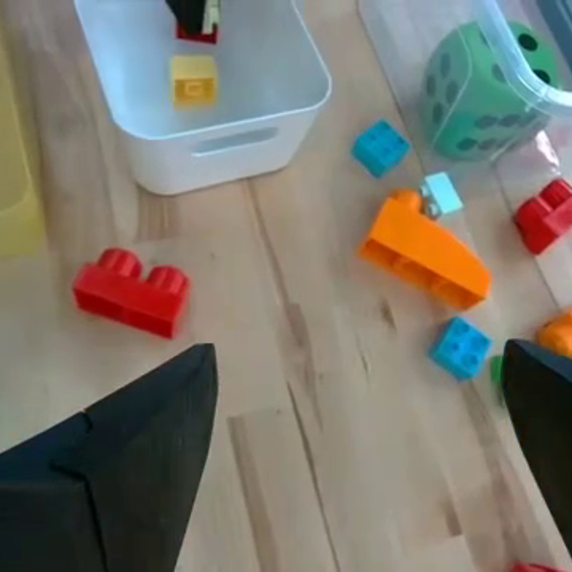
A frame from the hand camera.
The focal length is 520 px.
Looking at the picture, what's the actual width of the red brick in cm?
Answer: 4.0
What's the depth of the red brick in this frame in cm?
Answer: 30.7
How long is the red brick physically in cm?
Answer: 6.4
